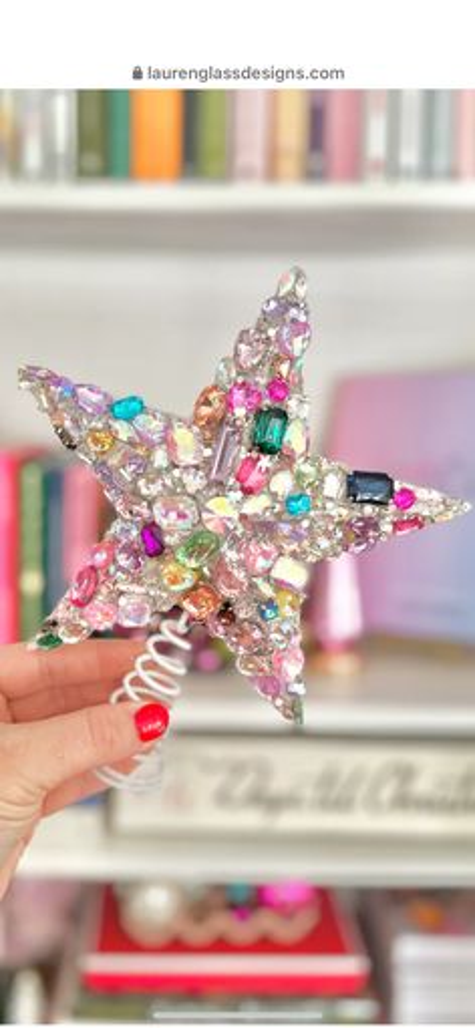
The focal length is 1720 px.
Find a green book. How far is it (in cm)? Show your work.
Location: (33, 548)
Edges: (29, 638), (33, 461)
Size in pixels = √((33 - 29)² + (638 - 461)²) = 177 px
Real size ≈ 16.1 cm
Distance = focal length · real size / size in pixels = 1720 · 16.1 / 177 = 156.5 cm
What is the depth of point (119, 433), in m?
1.140
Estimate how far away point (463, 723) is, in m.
1.532
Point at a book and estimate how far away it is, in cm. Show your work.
Location: (228, 962)
Edges: (79, 960), (369, 960)
Size in pixels = 369 - 79 = 290 px
Real size ≈ 25.9 cm
Distance = focal length · real size / size in pixels = 1720 · 25.9 / 290 = 153.6 cm
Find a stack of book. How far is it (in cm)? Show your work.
Location: (214, 968)
Edges: (65, 968), (367, 968)
Size in pixels = 367 - 65 = 302 px
Real size ≈ 27.0 cm
Distance = focal length · real size / size in pixels = 1720 · 27.0 / 302 = 153.8 cm
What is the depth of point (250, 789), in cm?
154.7
